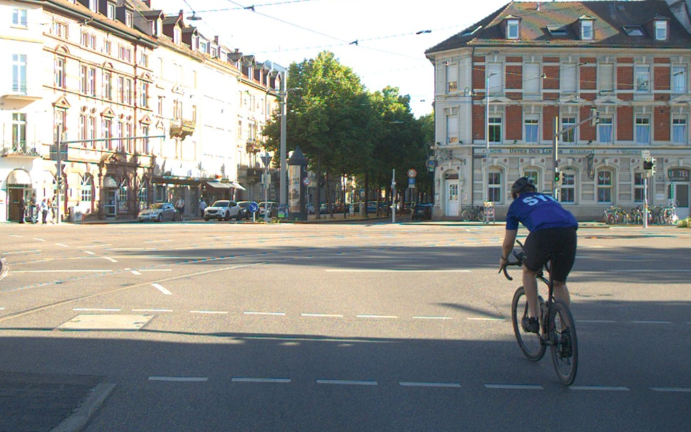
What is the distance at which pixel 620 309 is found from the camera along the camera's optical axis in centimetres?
1201

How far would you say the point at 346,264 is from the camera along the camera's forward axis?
1792 centimetres

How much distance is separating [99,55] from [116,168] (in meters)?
8.62

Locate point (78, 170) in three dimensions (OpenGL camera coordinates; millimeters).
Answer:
(-19643, 3201, -62583)

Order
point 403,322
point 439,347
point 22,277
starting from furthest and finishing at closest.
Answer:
1. point 22,277
2. point 403,322
3. point 439,347

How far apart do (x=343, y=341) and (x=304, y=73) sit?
6071 cm

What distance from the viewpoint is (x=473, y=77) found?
191ft

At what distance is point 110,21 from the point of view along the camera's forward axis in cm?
6700

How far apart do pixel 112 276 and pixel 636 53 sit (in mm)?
51658

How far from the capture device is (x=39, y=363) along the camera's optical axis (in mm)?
7259

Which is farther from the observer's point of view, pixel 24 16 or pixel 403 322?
pixel 24 16

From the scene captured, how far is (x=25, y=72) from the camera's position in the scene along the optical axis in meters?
57.0

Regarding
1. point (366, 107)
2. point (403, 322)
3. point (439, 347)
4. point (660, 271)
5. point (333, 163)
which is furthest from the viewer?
point (333, 163)

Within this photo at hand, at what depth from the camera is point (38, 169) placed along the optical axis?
57.3 metres

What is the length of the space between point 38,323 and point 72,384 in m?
3.14

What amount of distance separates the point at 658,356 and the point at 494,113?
167 ft

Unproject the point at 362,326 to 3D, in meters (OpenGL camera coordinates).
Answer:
(0.19, -1.21, -9.94)

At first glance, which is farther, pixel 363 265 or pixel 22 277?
pixel 363 265

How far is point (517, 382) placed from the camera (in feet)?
24.0

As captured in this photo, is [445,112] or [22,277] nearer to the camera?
[22,277]

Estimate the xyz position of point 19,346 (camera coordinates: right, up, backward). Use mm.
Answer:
(-3019, -1159, -7867)

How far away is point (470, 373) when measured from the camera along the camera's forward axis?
302 inches

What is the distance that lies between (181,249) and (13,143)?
128ft
